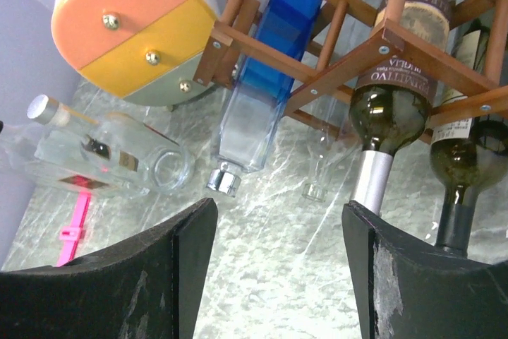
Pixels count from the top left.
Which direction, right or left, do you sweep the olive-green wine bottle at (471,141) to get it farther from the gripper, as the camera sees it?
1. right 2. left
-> 1.
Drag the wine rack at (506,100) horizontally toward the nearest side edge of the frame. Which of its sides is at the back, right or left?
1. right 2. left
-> 2.
